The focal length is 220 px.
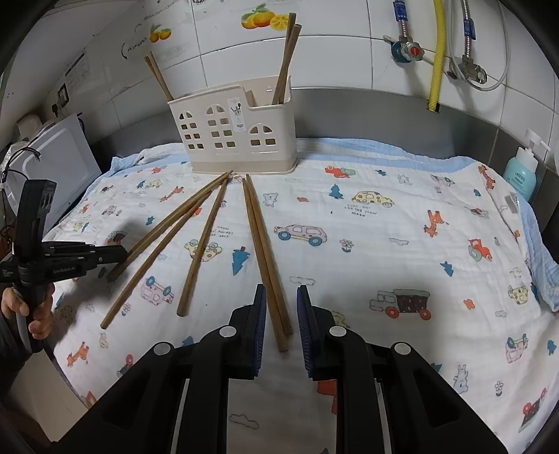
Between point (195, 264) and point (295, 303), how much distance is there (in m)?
0.109

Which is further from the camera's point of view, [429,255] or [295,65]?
[295,65]

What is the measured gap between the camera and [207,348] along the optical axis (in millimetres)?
67

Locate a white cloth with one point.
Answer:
(384, 217)

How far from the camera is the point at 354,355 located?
63 millimetres

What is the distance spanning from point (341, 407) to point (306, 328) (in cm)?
4.2

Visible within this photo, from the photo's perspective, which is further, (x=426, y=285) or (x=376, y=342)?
(x=426, y=285)

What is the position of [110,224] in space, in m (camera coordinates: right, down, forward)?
(-0.300, -0.023, 0.296)

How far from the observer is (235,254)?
0.215 m

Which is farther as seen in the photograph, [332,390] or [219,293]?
[219,293]

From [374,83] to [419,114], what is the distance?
103 millimetres

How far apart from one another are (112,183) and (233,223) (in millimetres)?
438

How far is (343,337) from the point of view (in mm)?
73

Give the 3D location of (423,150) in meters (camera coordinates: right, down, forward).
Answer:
(0.292, -0.176, 0.337)

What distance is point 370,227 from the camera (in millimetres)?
220

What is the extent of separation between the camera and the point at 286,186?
0.292 m

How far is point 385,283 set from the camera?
0.172 m

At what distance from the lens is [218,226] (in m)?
0.249
